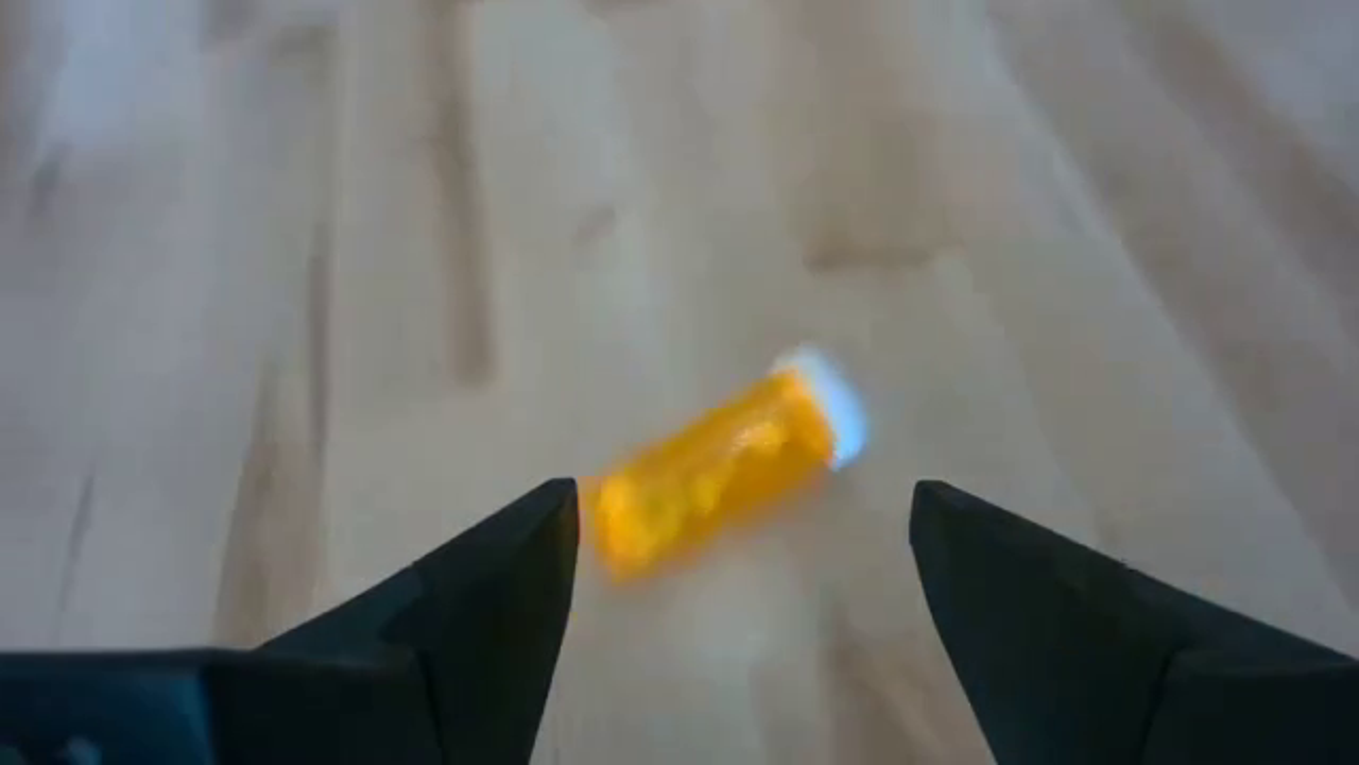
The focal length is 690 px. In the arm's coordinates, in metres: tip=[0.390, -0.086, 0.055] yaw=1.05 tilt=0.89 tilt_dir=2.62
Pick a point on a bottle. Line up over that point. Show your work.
Bottle: at (706, 479)
Spot straight below the gripper: (732, 587)
Gap right in the picture ≈ -0.005 m
Gap up in the picture ≈ 0.019 m
Picture right, in the arm's axes = (cos(yaw), sin(yaw)) = (cos(1.05), sin(1.05)) = (0.498, 0.867)
Picture up, in the arm's axes = (-sin(yaw), cos(yaw)) = (-0.867, 0.498)
Move = gap right × picture right + gap up × picture up = -0.005 × (0.498, 0.867) + 0.019 × (-0.867, 0.498) = (-0.019, 0.005) m
New position = tip + move = (0.390, -0.086) + (-0.019, 0.005) = (0.371, -0.081) m
Distance to move = √((-0.019)² + 0.005²) = 0.01965 m
Lined up before the move (within 0.02 m)? 0.01965 < 0.02, so yes
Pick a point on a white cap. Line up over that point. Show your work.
White cap: at (803, 360)
Spot straight below the gripper: (732, 587)
Gap right in the picture ≈ 0.021 m
Gap up in the picture ≈ 0.056 m
Picture right, in the arm's axes = (cos(yaw), sin(yaw)) = (cos(1.05), sin(1.05)) = (0.498, 0.867)
Picture up, in the arm's axes = (-sin(yaw), cos(yaw)) = (-0.867, 0.498)
Move = gap right × picture right + gap up × picture up = 0.021 × (0.498, 0.867) + 0.056 × (-0.867, 0.498) = (-0.038, 0.046) m
New position = tip + move = (0.390, -0.086) + (-0.038, 0.046) = (0.352, -0.040) m
Distance to move = √((-0.038)² + 0.046²) = 0.060 m
Lined up before the move (within 0.02 m)? 0.060 ≥ 0.02, so no
